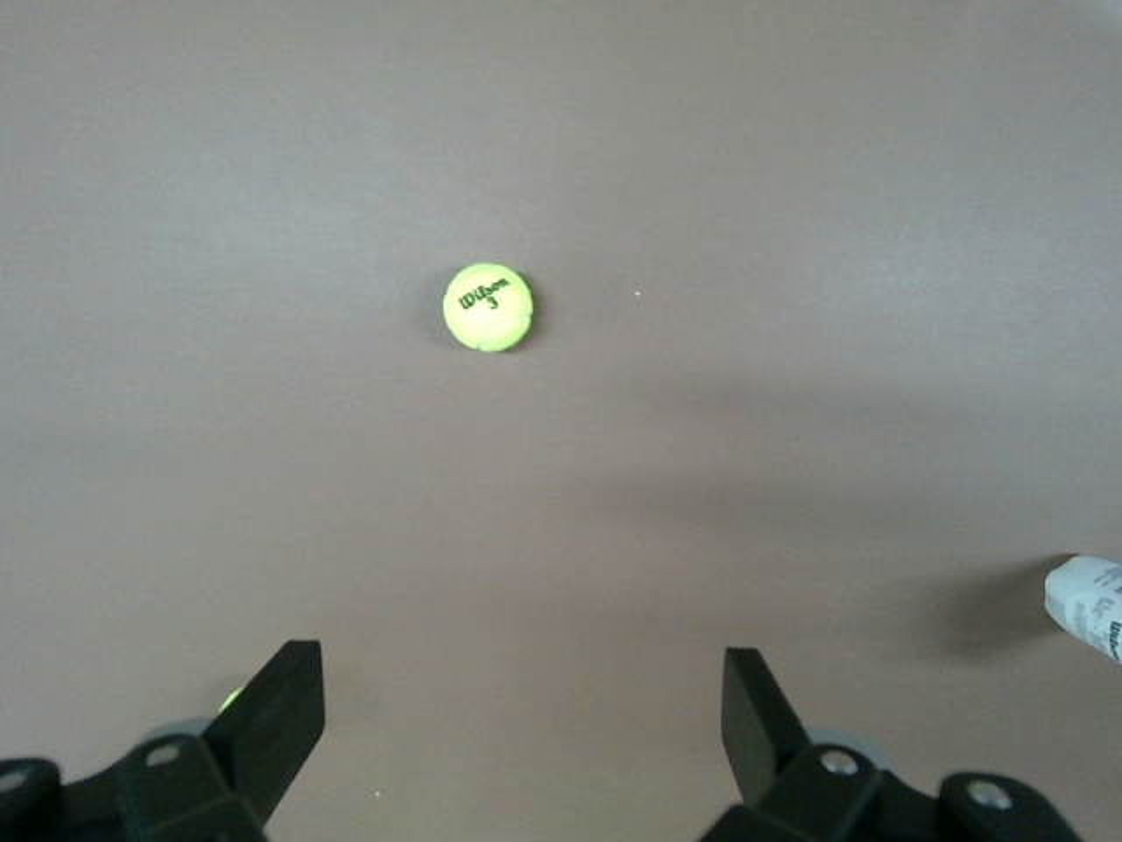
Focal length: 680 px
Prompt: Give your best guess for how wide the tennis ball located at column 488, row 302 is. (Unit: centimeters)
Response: 6.6cm

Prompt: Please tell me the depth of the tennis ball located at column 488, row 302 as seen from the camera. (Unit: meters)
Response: 0.505m

